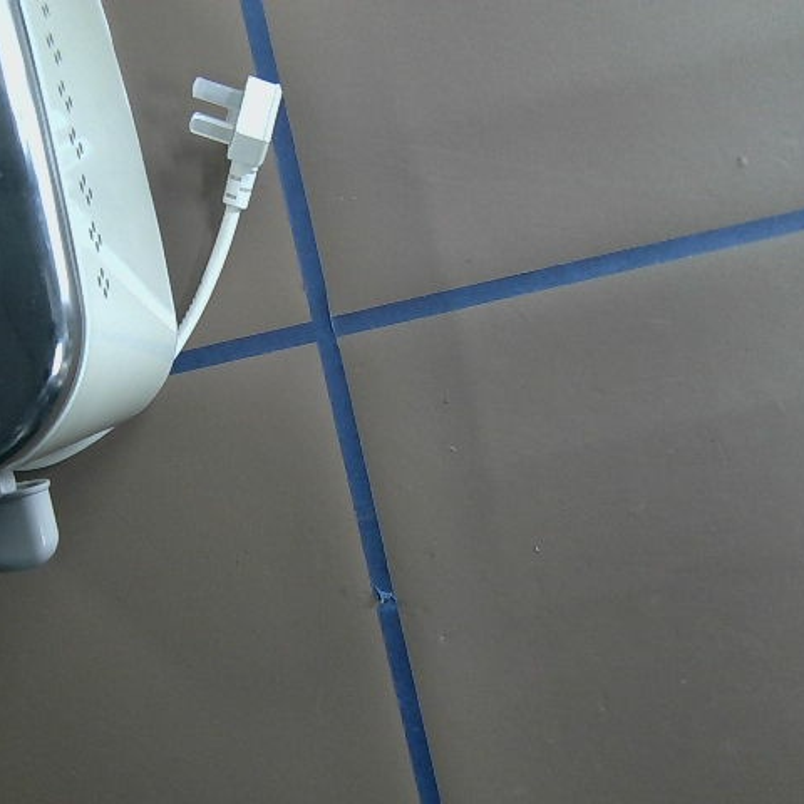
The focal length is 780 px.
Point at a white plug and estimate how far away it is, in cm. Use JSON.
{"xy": [247, 129], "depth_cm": 32.8}
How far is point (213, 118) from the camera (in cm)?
33.6
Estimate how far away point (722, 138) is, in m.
0.358
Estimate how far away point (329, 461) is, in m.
0.372
